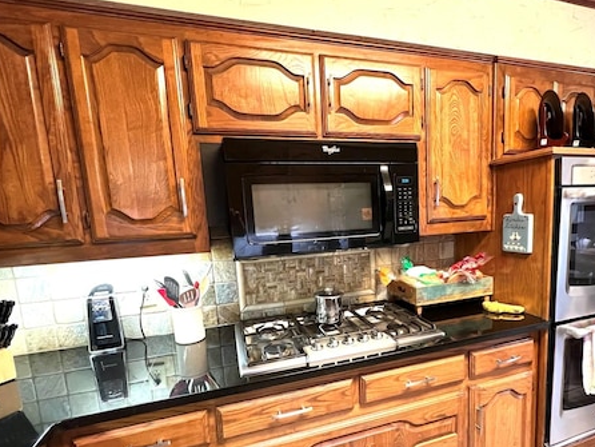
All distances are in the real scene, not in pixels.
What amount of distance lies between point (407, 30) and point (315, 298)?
1229 mm

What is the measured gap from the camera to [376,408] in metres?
1.33

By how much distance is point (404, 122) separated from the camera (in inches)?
64.8

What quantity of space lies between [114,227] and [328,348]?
86 centimetres

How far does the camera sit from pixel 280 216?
4.80ft

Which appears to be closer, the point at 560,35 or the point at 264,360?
the point at 264,360

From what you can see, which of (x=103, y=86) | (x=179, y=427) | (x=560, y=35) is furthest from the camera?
(x=560, y=35)

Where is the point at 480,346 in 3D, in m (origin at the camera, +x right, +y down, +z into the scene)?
(0.76, 0.51, 1.44)

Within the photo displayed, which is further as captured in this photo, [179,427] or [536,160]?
[536,160]

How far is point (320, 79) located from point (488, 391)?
4.77 feet

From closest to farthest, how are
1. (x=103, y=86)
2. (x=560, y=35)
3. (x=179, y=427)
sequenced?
(x=179, y=427)
(x=103, y=86)
(x=560, y=35)

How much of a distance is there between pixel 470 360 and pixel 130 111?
5.12 ft

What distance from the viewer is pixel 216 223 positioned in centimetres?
146

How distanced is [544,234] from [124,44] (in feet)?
5.64

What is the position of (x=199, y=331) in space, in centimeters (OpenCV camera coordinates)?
(-39, 45, 159)

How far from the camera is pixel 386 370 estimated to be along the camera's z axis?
1328 mm

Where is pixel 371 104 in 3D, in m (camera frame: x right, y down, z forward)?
(0.32, -0.49, 1.61)

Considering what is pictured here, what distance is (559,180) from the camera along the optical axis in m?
1.45

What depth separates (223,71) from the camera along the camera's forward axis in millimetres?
1469

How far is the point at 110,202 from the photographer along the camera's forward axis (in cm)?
140

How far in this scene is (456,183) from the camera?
1.74 meters

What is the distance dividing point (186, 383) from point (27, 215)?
740 mm

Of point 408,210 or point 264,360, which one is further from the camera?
point 408,210
